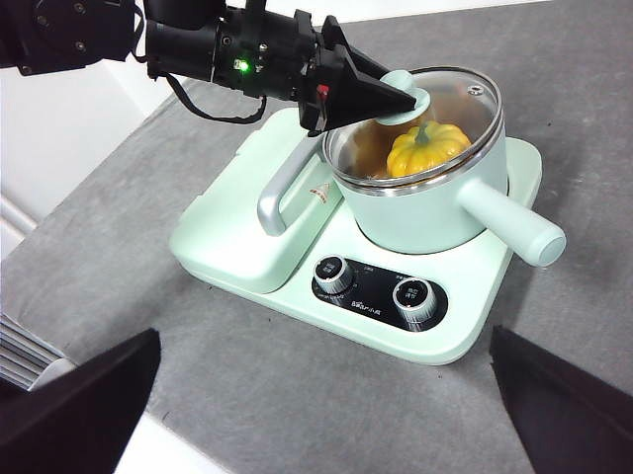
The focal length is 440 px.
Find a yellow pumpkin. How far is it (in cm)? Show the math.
Position in the image: (431, 143)
Edges: (387, 162), (461, 130)
Apparent size = sqrt((461 - 387)^2 + (162 - 130)^2) = 81 px
Actual size: about 7.4 cm
Depth = focal length * actual size / apparent size = 440 * 7.4 / 81 = 40.2 cm
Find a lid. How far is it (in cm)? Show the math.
Position in the image: (465, 98)
Edges: (347, 182), (490, 80)
Apparent size = sqrt((490 - 347)^2 + (182 - 80)^2) = 176 px
Actual size: about 15.3 cm
Depth = focal length * actual size / apparent size = 440 * 15.3 / 176 = 38.2 cm
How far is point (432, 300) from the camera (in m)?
0.358
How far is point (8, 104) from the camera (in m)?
1.286
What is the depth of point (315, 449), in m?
0.386
